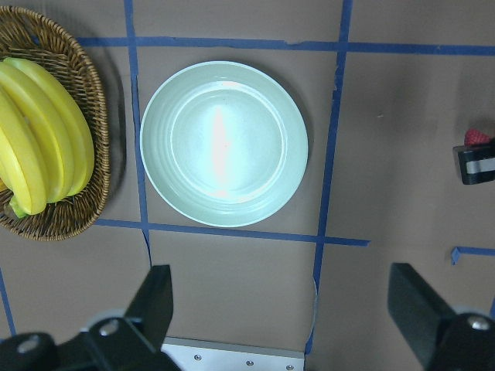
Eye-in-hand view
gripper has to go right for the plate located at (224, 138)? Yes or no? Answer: No.
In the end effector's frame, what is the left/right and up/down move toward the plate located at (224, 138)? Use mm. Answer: The gripper should go 53 millimetres to the left and 35 millimetres up.
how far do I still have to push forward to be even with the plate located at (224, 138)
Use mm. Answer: Something like 287 millimetres.
